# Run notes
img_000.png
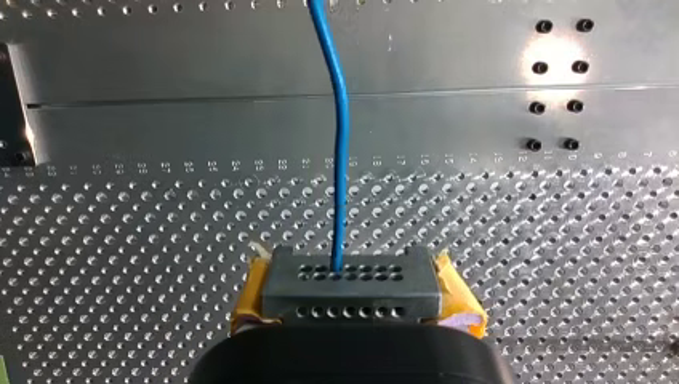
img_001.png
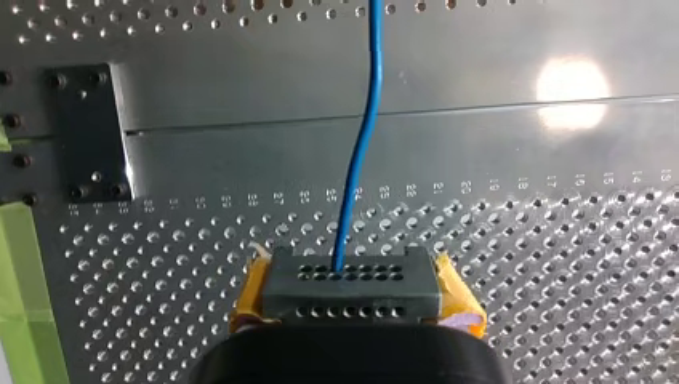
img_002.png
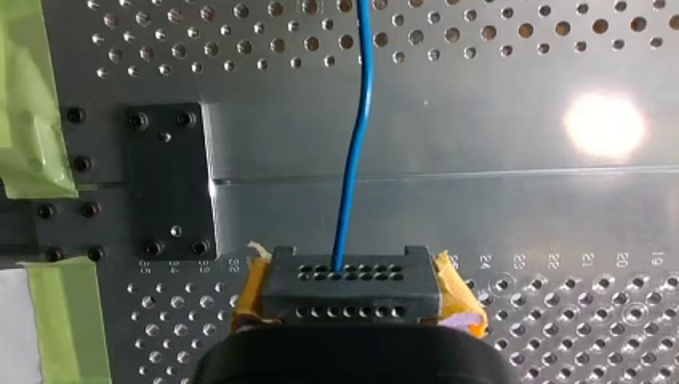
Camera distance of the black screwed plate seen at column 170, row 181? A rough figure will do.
approx. 30 cm
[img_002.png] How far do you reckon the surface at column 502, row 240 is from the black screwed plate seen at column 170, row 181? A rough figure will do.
approx. 21 cm
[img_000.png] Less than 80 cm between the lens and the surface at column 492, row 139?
yes
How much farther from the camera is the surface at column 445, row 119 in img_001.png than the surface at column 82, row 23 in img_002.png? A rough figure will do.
5 cm
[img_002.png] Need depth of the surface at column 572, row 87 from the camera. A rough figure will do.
approx. 27 cm
